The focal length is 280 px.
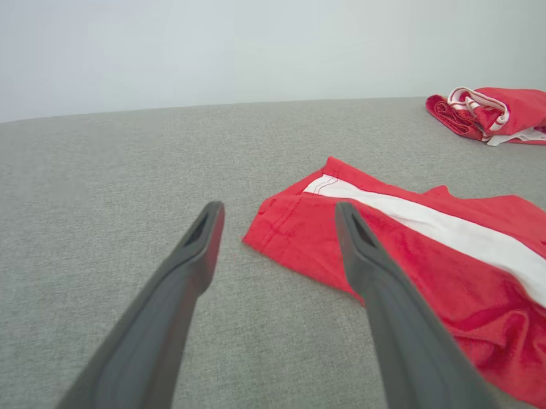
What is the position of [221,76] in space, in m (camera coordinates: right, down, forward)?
(-0.098, -0.245, 0.520)

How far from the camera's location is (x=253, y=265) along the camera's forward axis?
218mm

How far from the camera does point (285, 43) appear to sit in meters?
0.510

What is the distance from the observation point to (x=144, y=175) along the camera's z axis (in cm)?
27.7

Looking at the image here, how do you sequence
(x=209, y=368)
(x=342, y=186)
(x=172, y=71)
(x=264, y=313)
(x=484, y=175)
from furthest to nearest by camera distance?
1. (x=172, y=71)
2. (x=484, y=175)
3. (x=342, y=186)
4. (x=264, y=313)
5. (x=209, y=368)

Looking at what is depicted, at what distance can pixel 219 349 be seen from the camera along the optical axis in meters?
0.181

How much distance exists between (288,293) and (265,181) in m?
0.118

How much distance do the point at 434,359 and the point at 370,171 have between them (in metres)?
0.269

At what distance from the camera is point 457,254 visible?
19.1 centimetres

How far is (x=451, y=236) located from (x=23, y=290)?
0.311 metres

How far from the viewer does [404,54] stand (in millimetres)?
589

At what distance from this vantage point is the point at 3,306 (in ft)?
0.600

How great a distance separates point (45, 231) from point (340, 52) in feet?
1.864

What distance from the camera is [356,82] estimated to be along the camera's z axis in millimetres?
603

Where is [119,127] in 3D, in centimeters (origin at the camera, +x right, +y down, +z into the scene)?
(-19.2, -9.7, 33.9)

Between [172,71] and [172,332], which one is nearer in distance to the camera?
[172,332]

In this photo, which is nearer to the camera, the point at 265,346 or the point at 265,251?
the point at 265,346

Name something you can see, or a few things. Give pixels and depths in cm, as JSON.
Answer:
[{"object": "shorts", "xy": [417, 255], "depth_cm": 20.5}]
